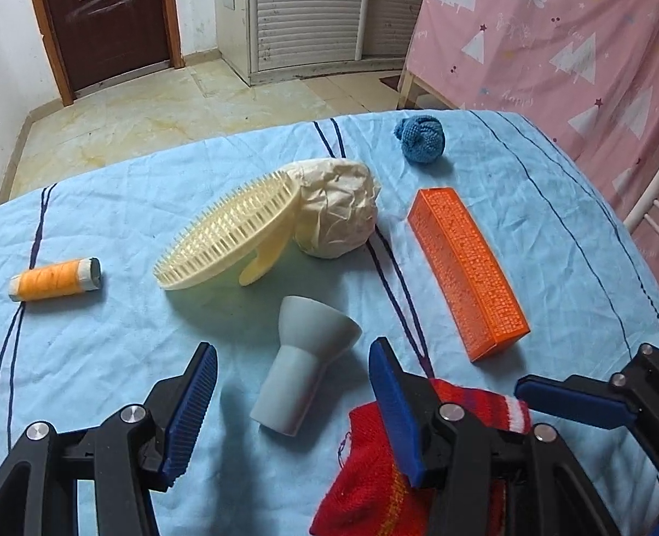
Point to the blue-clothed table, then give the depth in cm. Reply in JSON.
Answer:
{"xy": [80, 375], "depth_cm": 11.4}

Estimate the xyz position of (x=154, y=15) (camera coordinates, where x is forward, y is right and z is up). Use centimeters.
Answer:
(149.6, -107.4, 164.6)

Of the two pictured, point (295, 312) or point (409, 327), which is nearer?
point (295, 312)

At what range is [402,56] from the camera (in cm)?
207.7

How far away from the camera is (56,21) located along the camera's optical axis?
1.098m

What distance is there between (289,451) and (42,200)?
0.721 feet

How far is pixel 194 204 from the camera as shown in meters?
0.177

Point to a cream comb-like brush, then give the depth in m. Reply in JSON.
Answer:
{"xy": [227, 238], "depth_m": 0.118}

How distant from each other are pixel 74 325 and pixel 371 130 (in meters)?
0.232

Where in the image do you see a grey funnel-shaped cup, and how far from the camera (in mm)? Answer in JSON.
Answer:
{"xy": [305, 369], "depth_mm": 114}

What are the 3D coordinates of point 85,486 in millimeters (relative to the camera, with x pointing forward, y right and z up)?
(87, -95, -90)

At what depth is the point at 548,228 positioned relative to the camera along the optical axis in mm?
211

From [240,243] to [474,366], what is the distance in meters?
0.118

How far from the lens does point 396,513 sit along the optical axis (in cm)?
8.9

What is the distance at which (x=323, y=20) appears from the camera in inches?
61.68

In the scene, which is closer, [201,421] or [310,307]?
[201,421]

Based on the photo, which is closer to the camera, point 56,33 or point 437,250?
point 437,250

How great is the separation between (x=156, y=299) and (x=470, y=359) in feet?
0.494

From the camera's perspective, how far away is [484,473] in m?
0.057

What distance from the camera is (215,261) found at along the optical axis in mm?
116

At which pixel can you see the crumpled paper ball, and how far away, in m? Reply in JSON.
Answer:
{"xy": [337, 210], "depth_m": 0.150}
